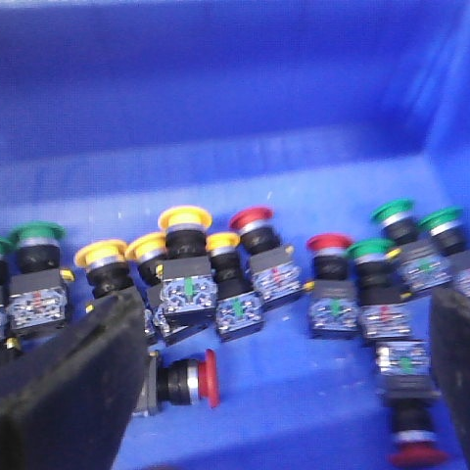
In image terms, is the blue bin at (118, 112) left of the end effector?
Yes
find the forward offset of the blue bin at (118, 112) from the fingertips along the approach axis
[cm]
29 cm
